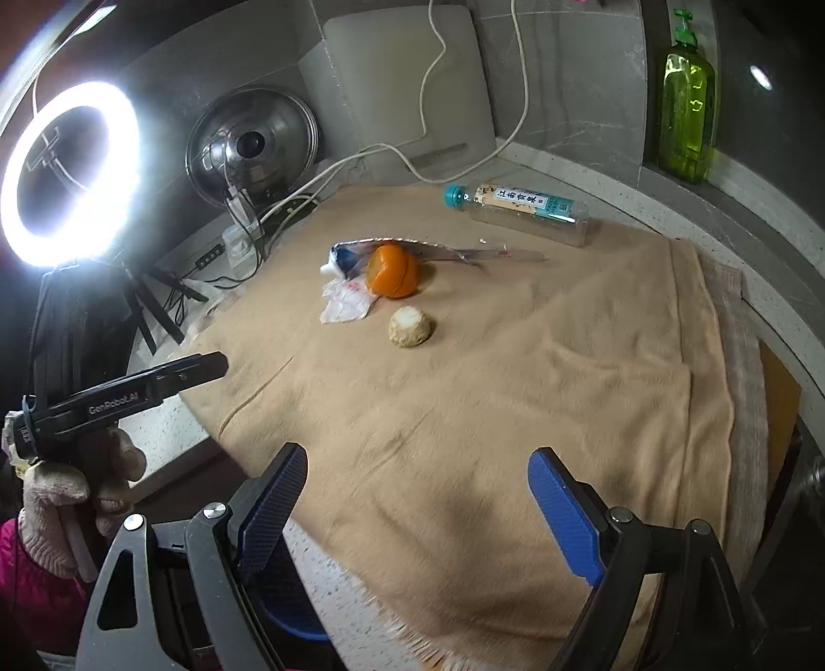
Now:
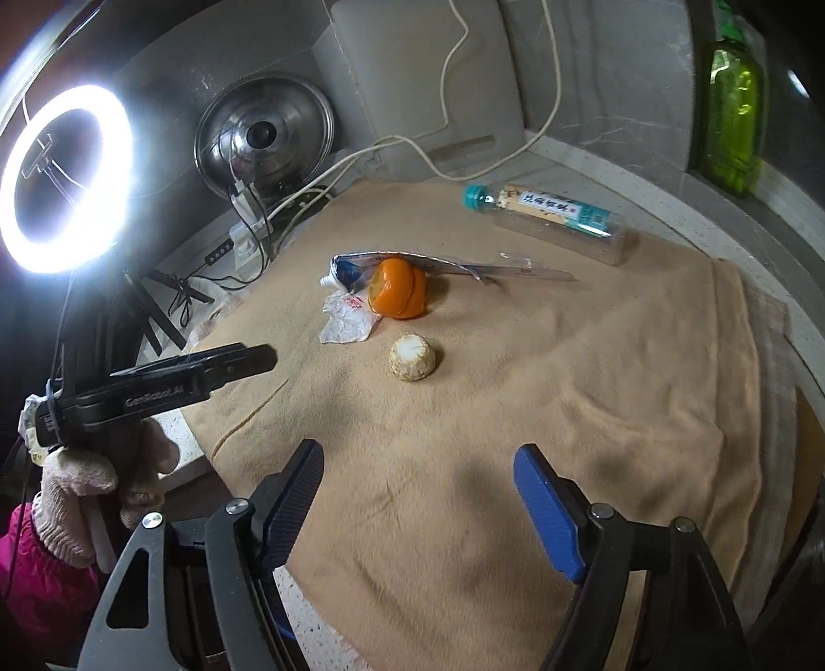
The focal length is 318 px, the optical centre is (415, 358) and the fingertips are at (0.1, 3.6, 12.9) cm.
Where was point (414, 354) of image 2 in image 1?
[412, 321]
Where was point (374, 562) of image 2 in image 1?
[392, 501]
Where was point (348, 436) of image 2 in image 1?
[355, 398]
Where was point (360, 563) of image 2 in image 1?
[378, 505]
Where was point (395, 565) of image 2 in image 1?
[412, 501]
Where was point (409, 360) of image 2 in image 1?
[408, 326]
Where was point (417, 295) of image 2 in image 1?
[410, 276]
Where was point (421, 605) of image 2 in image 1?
[442, 536]
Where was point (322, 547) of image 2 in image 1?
[339, 497]
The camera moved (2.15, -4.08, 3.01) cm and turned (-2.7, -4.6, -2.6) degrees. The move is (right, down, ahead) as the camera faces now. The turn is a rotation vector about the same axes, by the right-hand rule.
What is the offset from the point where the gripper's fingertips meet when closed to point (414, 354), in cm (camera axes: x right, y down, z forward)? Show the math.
In image 1: (412, 321)
Lens distortion: small
Without the rotation = (412, 321) rotated by (2.7, 4.6, 2.6) degrees = (440, 306)
Disparity in y = 306 - 354 = -48 px
Pixels from centre = 306 - 358 = -52 px
Depth = (focal length × move down - pixels from centre × move ahead) / disparity = (318 × (-4.08) - (-52) × 3.01) / (-48) = (-1297.44 - (-156.52)) / (-48) = -1140.92 / (-48) = 23.8 cm
Right of the camera = (x - centre x) × depth / focal length = (414 - 415) × 23.8 / 318 = -0.1 cm
Down from the camera = (y - centre y) × depth / focal length = (354 - 358) × 23.8 / 318 = -0.3 cm
Offset = (right, down, depth) - fingertips = (-0.1, -0.3, 23.8) - (0.1, 3.6, 12.9) = (-0.2, -3.9, 10.9) cm
Between the fingers? no
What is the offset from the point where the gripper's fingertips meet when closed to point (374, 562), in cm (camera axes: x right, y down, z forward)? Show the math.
In image 1: (392, 501)
Lens distortion: too large to triangulate
Estimated depth ≈ 16.2 cm
Right of the camera ≈ -2.5 cm
Down from the camera ≈ 12.3 cm
Offset = (right, down, depth) - fingertips = (-2.5, 12.3, 16.2) - (0.1, 3.6, 12.9) = (-2.6, 8.7, 3.3) cm
Between the fingers? no
